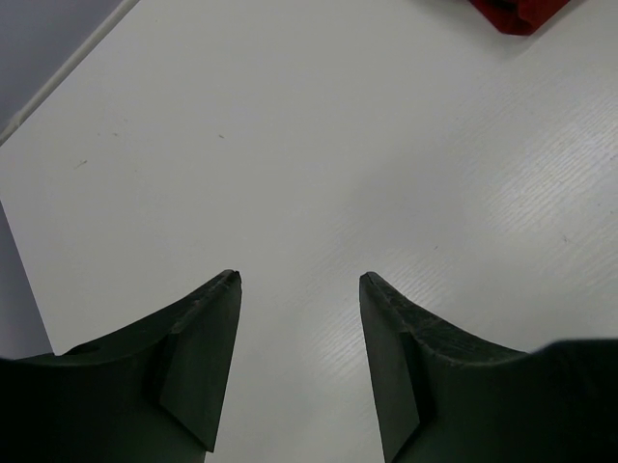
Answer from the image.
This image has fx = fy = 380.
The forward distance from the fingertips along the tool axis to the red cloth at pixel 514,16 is 223 millimetres.
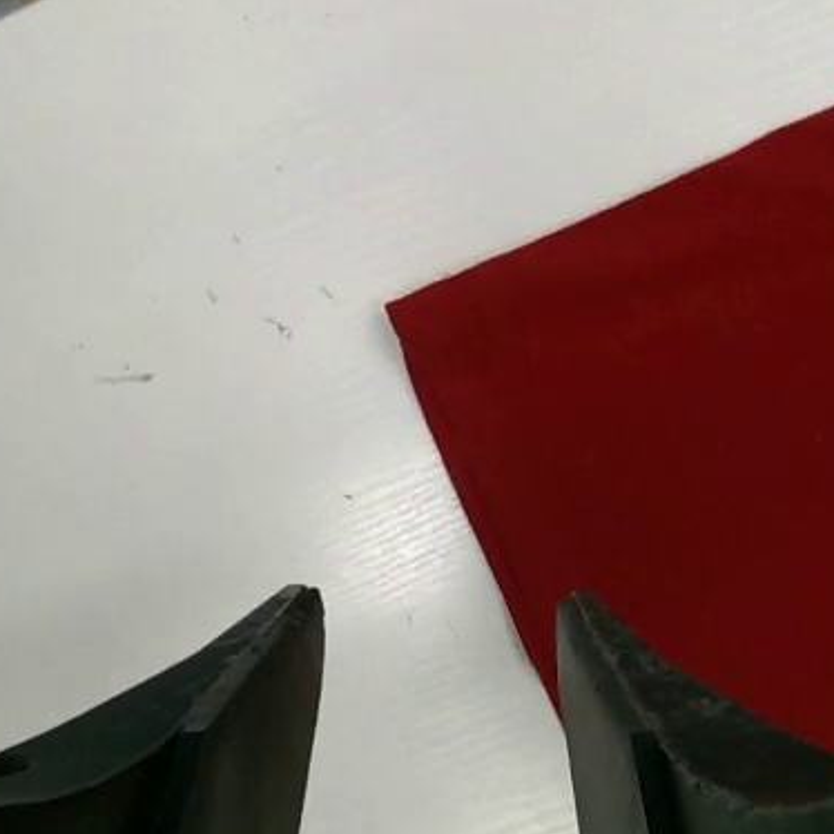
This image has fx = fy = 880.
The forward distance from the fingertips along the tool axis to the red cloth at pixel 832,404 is 119 millimetres.
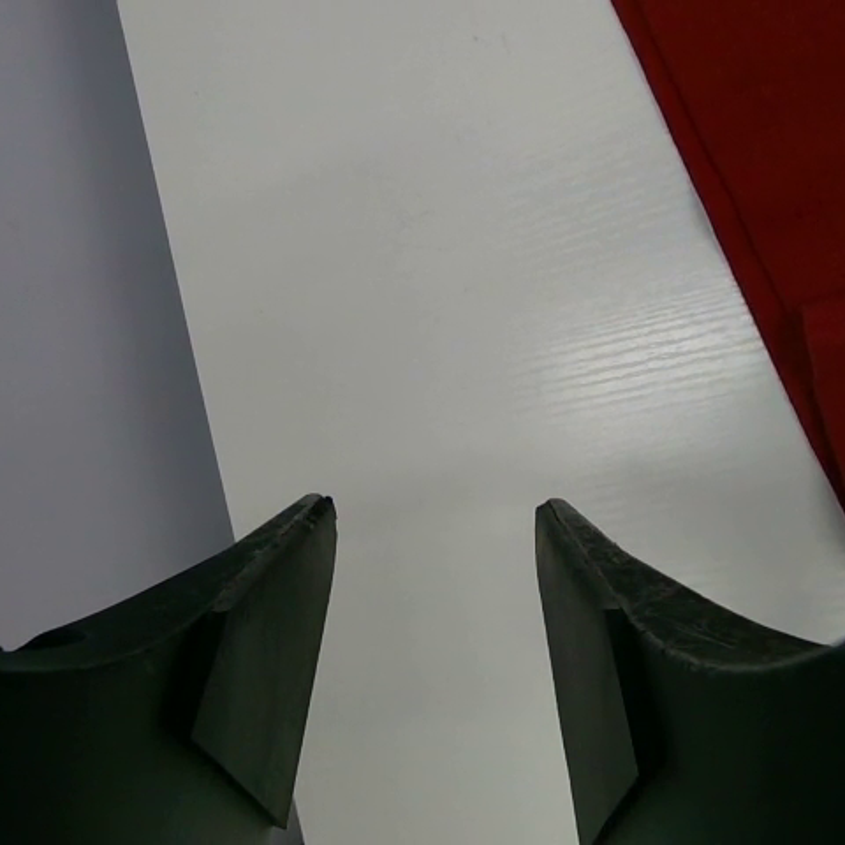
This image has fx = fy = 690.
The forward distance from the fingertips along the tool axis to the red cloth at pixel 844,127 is 140 millimetres.
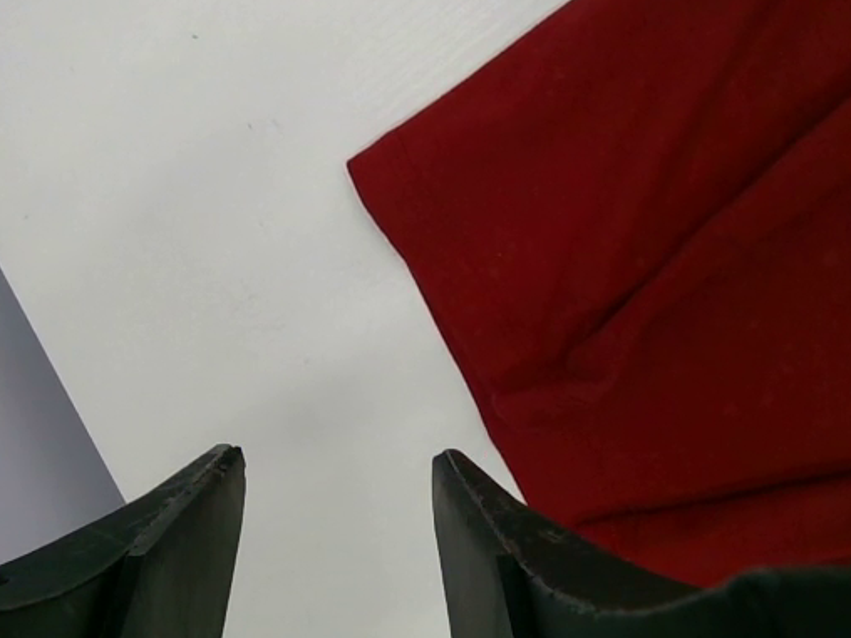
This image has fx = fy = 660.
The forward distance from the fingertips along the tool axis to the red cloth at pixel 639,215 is 93 millimetres.
